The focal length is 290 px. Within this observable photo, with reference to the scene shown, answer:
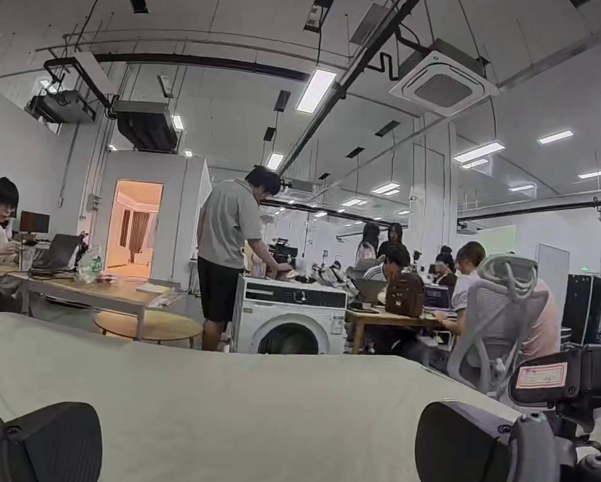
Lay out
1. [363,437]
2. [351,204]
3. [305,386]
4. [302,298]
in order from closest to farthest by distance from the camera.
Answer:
[363,437] → [305,386] → [302,298] → [351,204]

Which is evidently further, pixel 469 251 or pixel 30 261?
pixel 469 251

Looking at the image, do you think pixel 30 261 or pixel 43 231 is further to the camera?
pixel 43 231

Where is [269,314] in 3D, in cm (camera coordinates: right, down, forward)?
(-15.7, 38.6, 148.0)

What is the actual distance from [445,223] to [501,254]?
6.015m

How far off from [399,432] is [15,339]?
1.228 meters

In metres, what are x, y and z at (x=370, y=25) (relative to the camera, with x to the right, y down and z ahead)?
(1.387, -3.843, 4.224)

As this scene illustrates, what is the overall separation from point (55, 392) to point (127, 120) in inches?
215.91

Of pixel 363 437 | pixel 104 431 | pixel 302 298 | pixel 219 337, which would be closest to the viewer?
pixel 104 431

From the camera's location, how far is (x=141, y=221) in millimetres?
5826

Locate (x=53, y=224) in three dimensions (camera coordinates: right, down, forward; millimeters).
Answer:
(-4918, -445, 4352)

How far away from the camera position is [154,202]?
19.313 ft

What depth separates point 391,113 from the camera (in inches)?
280.63

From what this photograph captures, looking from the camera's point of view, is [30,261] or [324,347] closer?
[30,261]

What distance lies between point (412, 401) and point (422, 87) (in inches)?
140.03

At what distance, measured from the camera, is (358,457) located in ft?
1.628

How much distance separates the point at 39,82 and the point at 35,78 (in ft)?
0.976

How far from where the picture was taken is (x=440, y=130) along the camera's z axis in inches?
267.61

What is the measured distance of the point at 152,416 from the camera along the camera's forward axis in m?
0.509

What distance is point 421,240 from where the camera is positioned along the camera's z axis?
6460mm

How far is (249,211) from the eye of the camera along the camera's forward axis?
196.3 centimetres

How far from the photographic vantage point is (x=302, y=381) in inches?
36.17

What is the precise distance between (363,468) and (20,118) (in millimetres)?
6137
